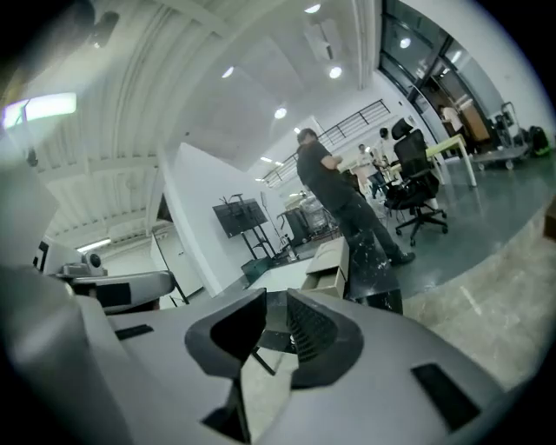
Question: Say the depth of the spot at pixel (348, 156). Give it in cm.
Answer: About 475.9cm

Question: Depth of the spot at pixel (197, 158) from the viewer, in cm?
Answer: About 253.6cm

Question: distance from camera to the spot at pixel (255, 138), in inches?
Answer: About 215.6in

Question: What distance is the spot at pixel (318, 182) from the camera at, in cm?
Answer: About 106.6cm

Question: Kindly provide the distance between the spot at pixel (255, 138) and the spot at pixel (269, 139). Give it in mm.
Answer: About 766mm

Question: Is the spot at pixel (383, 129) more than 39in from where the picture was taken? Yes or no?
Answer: Yes

